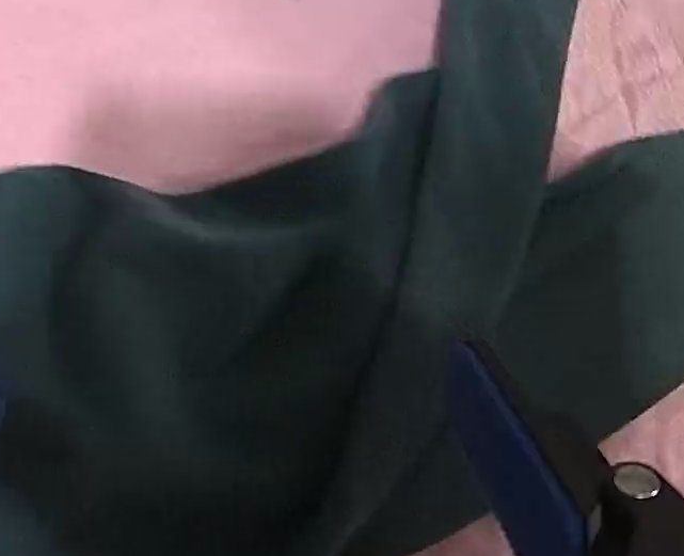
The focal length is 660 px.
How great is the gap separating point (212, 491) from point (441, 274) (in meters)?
0.11

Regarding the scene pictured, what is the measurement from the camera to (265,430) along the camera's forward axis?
195 millimetres

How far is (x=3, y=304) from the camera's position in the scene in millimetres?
179

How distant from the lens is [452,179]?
24.9cm

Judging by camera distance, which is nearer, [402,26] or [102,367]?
[102,367]

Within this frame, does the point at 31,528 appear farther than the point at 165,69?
No

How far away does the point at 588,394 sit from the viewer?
239 millimetres

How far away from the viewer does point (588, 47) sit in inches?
13.13

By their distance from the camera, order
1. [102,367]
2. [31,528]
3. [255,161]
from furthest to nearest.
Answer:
[255,161] > [102,367] > [31,528]

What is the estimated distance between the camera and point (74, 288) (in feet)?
0.62

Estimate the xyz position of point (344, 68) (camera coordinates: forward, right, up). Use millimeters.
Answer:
(267, 2, 87)

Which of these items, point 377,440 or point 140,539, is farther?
point 377,440

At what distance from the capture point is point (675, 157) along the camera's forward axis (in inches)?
12.17

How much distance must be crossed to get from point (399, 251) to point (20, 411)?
136mm

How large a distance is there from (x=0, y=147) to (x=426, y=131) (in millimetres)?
163

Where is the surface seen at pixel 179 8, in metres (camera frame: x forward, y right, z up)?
(0.251, -0.066, 0.112)

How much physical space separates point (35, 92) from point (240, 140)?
0.08 meters

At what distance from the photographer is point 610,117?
1.027ft

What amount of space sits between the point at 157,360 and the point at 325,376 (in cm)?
5.3

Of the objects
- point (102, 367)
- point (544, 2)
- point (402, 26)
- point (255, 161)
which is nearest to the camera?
point (102, 367)

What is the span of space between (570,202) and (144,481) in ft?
0.65

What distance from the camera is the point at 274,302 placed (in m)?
0.21

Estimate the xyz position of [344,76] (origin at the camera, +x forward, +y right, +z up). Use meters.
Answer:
(0.265, 0.002, 0.084)
